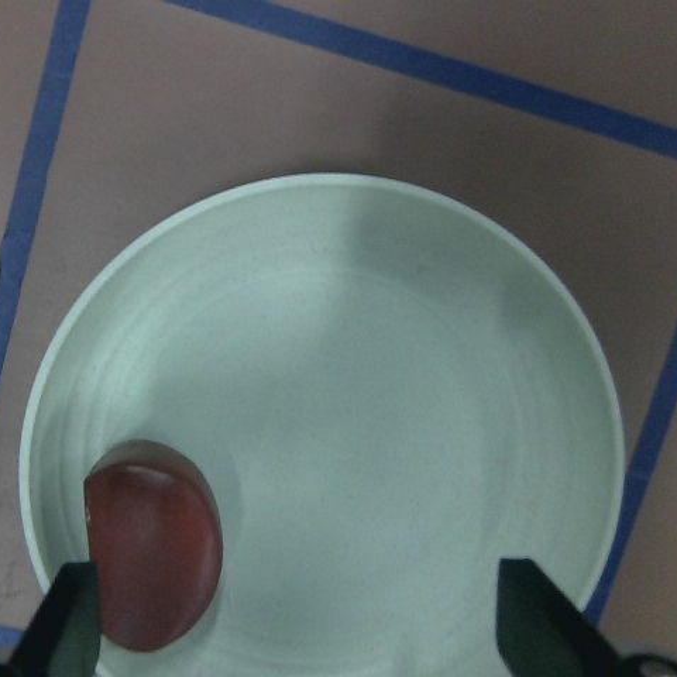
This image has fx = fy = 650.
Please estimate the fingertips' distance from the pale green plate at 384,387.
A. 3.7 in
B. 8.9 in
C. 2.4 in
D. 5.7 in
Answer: A
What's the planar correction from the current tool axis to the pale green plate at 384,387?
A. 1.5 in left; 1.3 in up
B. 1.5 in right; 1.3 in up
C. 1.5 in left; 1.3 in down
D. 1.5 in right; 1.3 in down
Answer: B
